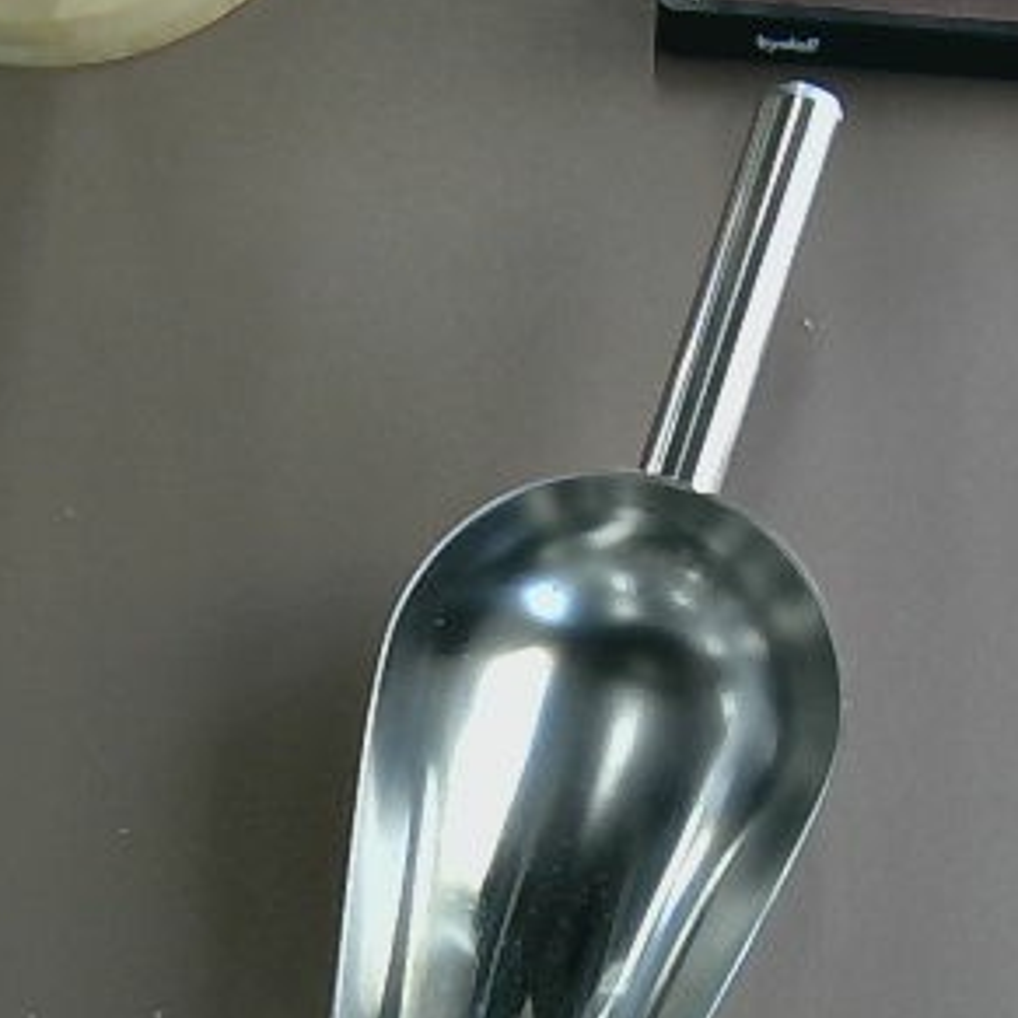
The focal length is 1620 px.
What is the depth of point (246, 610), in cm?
37.6
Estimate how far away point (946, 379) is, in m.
0.40
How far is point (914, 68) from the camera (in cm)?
41.2
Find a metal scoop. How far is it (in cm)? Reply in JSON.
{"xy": [599, 743], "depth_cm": 34.9}
